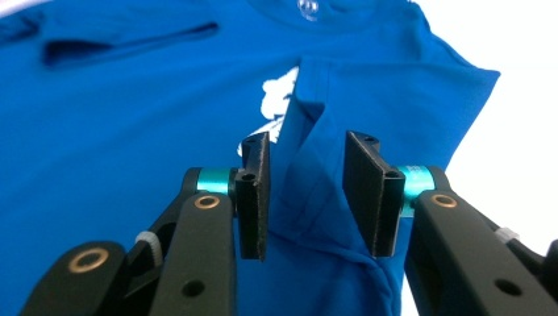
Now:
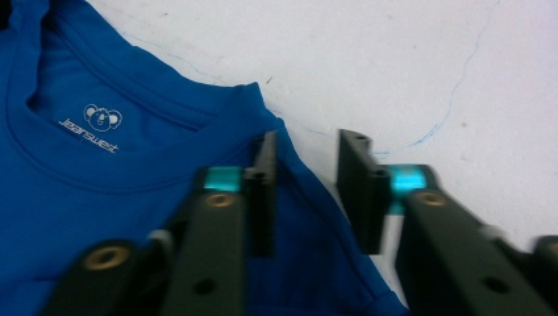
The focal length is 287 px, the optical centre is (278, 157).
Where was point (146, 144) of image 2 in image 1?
[336, 18]
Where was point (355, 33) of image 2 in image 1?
out of view
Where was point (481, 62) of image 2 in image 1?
out of view
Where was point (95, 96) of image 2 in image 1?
out of view
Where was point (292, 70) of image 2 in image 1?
out of view
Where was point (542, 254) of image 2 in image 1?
on the gripper
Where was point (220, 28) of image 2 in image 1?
out of view
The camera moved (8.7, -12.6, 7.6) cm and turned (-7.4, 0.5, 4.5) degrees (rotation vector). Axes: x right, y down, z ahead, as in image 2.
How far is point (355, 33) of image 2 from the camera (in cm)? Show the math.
Same point in image 1: out of view, so can't triangulate
Depth by eye ≈ 14.5 cm
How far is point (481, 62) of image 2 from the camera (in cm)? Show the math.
Same point in image 1: out of view, so can't triangulate
Depth by eye ≈ 13.4 cm
